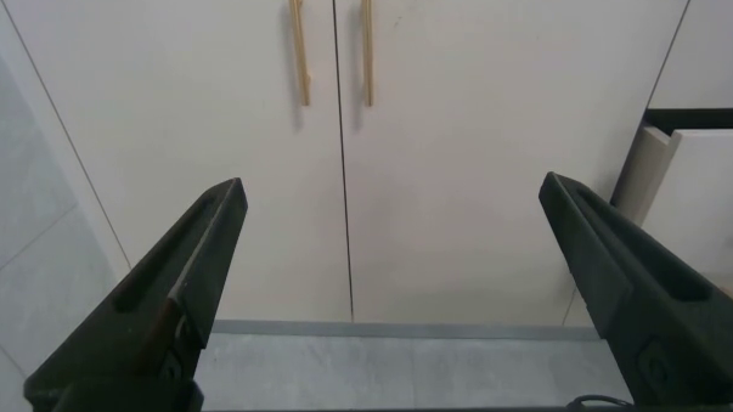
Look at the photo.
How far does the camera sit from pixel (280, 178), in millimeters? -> 562 millimeters
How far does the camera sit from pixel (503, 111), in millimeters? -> 498 millimeters
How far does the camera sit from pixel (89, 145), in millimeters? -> 545 millimeters
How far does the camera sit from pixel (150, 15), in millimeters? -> 449 millimeters
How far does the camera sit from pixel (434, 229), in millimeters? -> 604 millimeters
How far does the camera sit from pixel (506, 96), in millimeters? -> 487 millimeters
